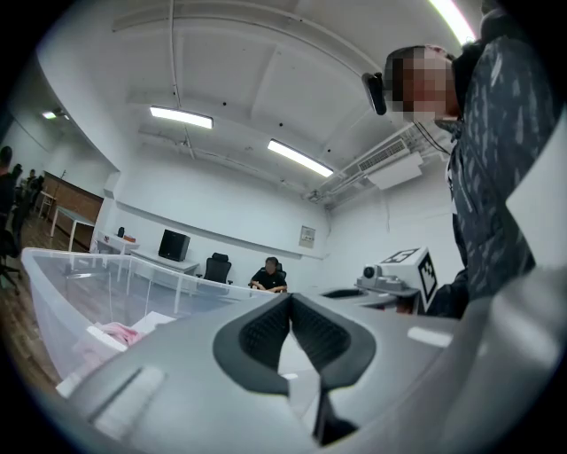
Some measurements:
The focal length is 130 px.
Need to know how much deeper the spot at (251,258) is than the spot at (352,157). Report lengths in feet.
1.8 feet
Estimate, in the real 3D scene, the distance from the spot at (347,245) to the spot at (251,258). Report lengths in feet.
7.4 feet
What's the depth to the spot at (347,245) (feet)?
9.7 feet
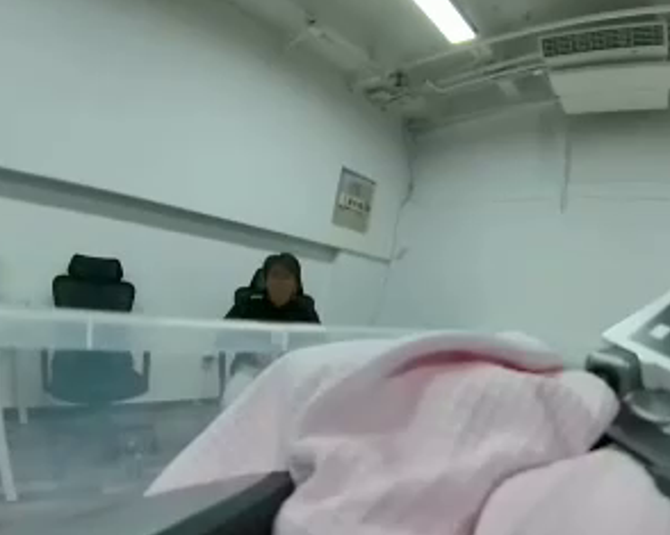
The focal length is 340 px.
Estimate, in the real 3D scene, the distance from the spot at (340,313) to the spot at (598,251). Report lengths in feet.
7.9 feet
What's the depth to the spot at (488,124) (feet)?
10.1 feet
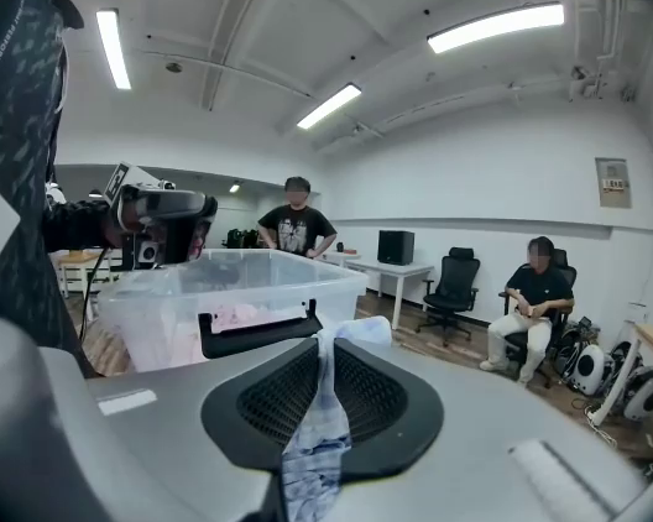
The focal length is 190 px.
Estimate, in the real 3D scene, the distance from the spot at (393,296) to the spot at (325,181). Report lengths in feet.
10.1 feet
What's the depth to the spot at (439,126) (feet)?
7.1 feet
